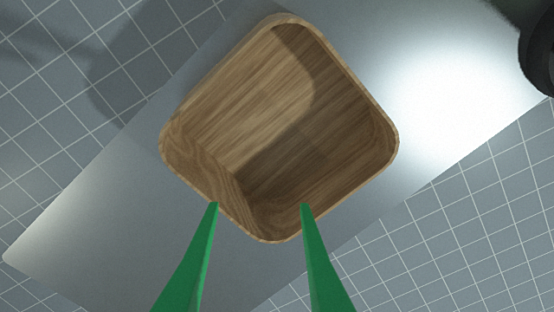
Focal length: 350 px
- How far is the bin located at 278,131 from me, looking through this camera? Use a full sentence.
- Relative to the camera, the bin located at 278,131 sits at a depth of 0.288 metres.
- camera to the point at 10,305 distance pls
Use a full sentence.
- In camera coordinates, the point at 10,305 has a depth of 0.358 metres.
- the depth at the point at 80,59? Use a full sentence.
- Relative to the camera, the point at 80,59 sits at a depth of 0.259 metres.
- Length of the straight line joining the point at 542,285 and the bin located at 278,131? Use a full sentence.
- The distance separating the point at 542,285 and the bin located at 278,131 is roughly 0.345 metres.
